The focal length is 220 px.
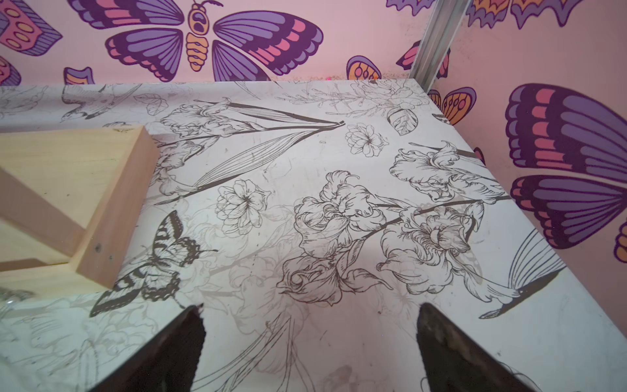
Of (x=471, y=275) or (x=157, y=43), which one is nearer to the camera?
(x=471, y=275)

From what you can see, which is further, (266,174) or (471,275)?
(266,174)

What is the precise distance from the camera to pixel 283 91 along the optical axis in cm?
36.1

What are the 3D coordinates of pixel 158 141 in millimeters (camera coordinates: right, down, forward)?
(-188, -60, 278)

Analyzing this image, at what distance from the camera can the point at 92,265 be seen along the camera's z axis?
15.8cm

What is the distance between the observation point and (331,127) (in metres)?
0.311

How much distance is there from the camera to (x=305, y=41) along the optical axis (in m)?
0.377

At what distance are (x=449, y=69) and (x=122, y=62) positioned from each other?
0.553m

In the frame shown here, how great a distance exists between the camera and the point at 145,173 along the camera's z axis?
0.231m

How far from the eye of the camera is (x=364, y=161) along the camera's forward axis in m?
0.272

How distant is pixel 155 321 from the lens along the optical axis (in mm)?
162

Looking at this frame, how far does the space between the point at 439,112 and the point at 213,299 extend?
0.379 metres

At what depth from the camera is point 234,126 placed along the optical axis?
0.301 m

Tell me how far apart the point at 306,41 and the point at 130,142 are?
0.305m

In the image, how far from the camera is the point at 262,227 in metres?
0.212

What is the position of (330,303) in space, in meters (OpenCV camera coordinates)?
(0.018, 0.082, 0.173)

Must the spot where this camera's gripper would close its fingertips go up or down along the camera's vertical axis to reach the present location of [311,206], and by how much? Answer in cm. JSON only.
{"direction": "up", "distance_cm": 3.7}

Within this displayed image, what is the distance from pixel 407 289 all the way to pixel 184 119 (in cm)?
33.0

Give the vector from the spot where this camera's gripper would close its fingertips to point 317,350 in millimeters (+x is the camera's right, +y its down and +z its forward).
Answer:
(6, 53, 60)

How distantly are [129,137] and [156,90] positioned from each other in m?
0.156

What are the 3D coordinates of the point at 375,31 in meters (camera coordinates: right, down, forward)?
(0.116, -0.257, 0.377)

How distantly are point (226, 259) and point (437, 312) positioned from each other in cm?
16.1

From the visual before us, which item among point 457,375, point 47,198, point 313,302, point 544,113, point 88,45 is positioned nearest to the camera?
point 457,375

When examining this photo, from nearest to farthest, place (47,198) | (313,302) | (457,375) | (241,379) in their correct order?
(457,375) → (241,379) → (313,302) → (47,198)

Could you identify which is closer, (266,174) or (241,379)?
(241,379)

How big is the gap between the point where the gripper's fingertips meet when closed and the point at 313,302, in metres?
0.084

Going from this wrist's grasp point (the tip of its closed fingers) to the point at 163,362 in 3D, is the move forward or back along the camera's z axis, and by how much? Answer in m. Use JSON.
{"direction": "back", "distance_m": 0.024}
